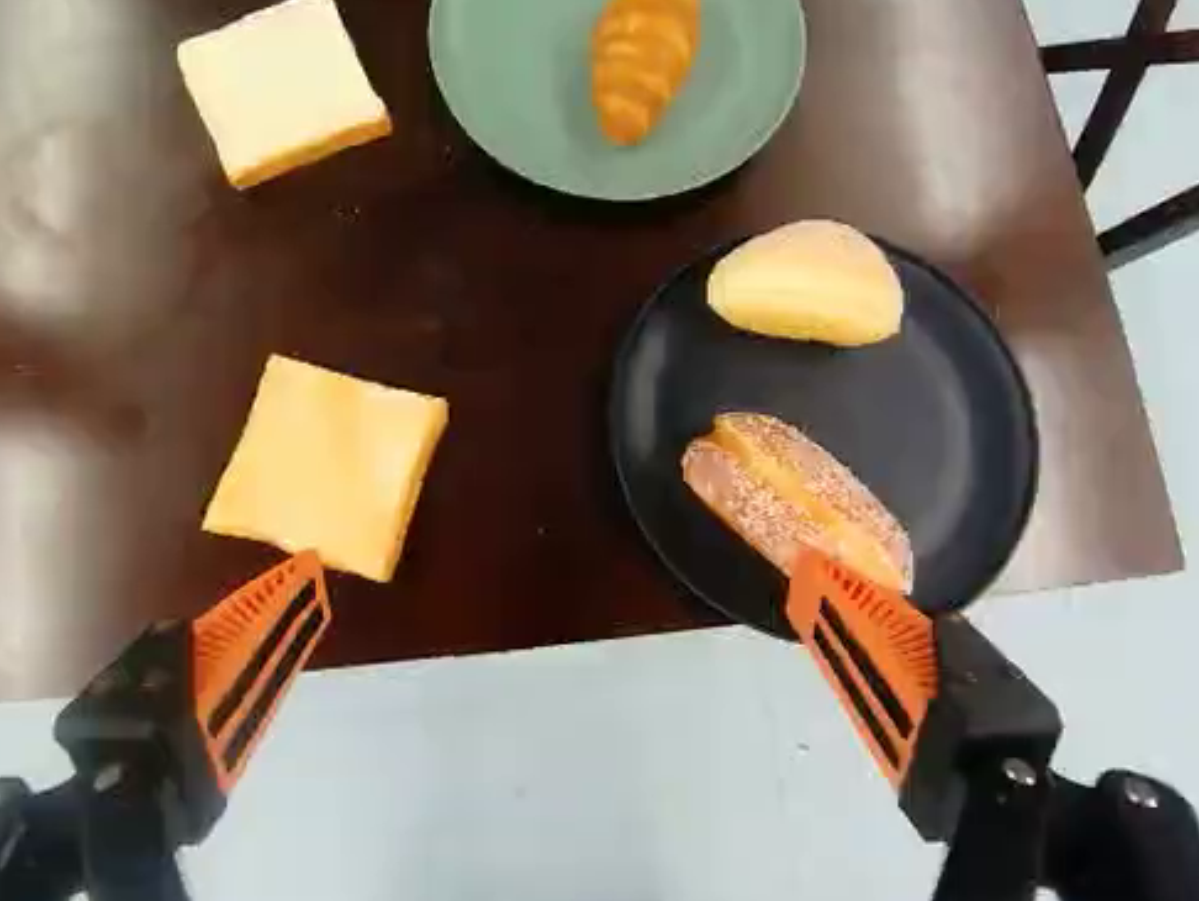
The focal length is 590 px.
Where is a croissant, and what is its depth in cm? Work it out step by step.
Location: (645, 45)
Edge pixels: (592, 45), (695, 52)
Apparent span = √((695 − 592)² + (52 − 45)²) = 103 px
Real span ≈ 6.6 cm
Depth = focal length × real span / apparent span = 590 × 6.6 / 103 = 37.8 cm
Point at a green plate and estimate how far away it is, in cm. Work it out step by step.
Location: (506, 53)
Edge pixels: (428, 39), (805, 39)
Apparent span = 805 − 428 = 377 px
Real span ≈ 25.9 cm
Depth = focal length × real span / apparent span = 590 × 25.9 / 377 = 40.5 cm
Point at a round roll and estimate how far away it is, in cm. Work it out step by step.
Location: (803, 287)
Edge pixels: (713, 267), (904, 293)
Apparent span = √((904 − 713)² + (293 − 267)²) = 193 px
Real span ≈ 10.9 cm
Depth = focal length × real span / apparent span = 590 × 10.9 / 193 = 33.3 cm
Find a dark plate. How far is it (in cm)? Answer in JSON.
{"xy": [997, 383], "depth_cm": 36.3}
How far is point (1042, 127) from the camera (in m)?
0.408
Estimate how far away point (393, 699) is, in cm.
101.7
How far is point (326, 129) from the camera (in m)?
0.383
